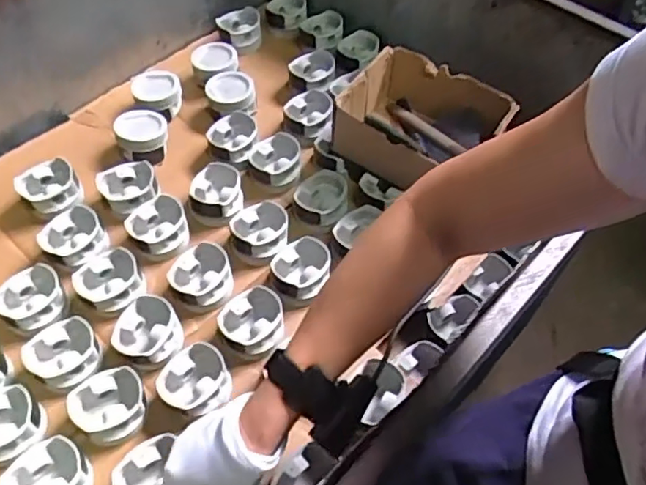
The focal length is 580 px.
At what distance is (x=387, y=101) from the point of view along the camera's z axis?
2.901ft

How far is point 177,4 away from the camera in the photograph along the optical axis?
38.84 inches

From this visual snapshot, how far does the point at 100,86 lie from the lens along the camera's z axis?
96.6 centimetres

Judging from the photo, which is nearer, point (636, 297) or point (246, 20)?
point (246, 20)

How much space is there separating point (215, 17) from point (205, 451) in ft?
2.60

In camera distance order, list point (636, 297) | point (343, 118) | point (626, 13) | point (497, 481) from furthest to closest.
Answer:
1. point (626, 13)
2. point (636, 297)
3. point (343, 118)
4. point (497, 481)

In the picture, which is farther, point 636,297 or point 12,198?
point 636,297

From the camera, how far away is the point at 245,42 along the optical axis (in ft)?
3.34

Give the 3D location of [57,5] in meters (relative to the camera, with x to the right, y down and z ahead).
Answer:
(-0.381, -0.340, 0.843)

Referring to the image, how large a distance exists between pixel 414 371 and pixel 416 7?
0.55 m

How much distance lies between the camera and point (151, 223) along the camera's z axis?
77.6 cm

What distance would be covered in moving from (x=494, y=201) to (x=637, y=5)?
4.746 feet

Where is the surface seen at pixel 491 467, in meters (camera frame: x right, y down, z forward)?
(0.138, 0.184, 0.476)

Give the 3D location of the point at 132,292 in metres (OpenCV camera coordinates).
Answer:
(-0.234, 0.062, 0.717)

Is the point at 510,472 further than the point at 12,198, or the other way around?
the point at 12,198

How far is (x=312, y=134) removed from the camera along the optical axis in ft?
2.92

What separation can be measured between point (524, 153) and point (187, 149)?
659 mm

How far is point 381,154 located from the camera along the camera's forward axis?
78.2cm

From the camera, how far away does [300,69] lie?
946mm

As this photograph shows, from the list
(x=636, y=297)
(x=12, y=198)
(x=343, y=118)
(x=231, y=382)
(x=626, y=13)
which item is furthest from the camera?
(x=626, y=13)

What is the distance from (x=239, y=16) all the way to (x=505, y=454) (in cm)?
84.6

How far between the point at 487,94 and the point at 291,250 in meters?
0.35

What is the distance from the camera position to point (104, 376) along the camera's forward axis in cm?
64.3
